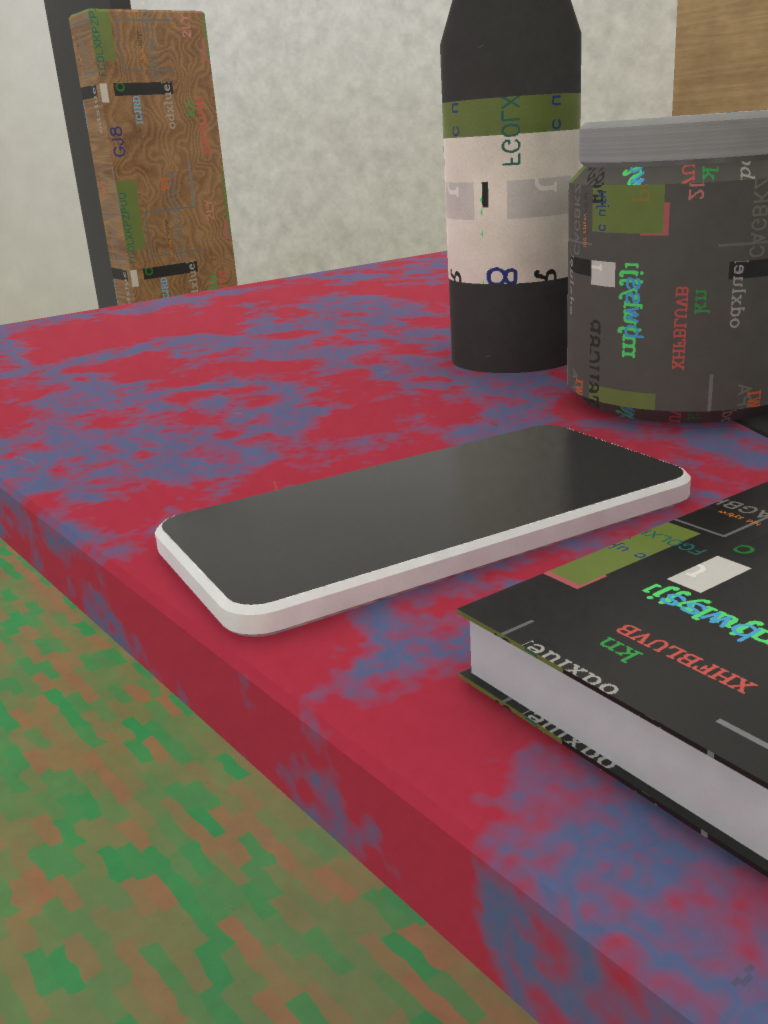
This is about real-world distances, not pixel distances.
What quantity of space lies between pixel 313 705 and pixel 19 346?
0.450m

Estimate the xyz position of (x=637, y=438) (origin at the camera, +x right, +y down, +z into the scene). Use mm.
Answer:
(89, -26, 325)

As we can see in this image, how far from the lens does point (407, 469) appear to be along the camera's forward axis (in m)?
0.286

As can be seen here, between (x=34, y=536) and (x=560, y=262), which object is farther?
(x=560, y=262)

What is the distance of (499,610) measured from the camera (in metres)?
0.181

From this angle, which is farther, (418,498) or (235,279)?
(235,279)

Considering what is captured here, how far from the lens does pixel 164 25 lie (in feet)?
4.945

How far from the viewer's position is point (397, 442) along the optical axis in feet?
1.112

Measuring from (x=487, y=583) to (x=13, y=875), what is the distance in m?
1.080

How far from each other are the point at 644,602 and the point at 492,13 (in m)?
0.290

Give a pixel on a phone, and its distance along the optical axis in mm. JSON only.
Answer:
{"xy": [407, 524], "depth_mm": 246}

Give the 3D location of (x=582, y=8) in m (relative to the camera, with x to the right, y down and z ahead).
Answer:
(0.728, -1.847, 3.410)

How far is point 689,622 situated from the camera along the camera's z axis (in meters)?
0.172

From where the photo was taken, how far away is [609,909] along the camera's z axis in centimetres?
13.3

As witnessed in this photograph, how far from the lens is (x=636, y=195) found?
1.010 feet

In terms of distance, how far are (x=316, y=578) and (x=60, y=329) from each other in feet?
1.488

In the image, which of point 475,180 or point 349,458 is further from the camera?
point 475,180

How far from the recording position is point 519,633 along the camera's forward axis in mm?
172
